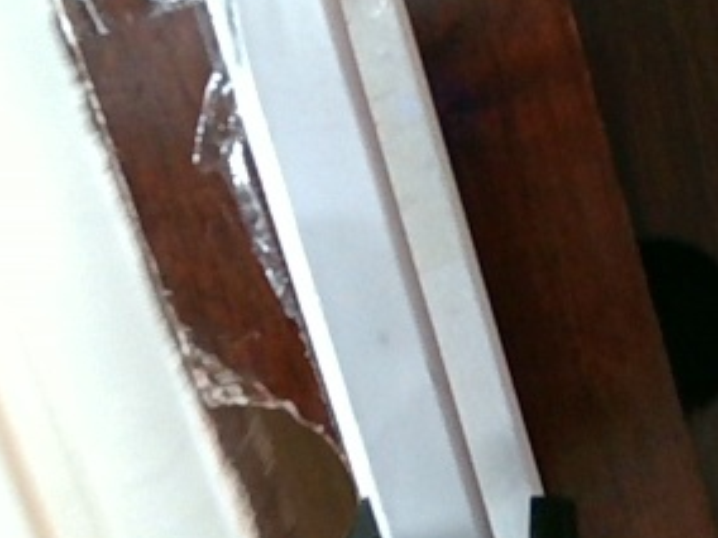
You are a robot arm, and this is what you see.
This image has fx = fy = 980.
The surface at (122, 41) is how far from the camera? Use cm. 18.0 cm.
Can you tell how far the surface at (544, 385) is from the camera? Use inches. 7.3 in.
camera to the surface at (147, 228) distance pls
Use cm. 18.8 cm.
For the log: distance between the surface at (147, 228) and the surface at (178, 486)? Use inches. 2.9 in.
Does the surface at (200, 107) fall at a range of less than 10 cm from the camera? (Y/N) N.
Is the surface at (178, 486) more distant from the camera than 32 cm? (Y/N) N.
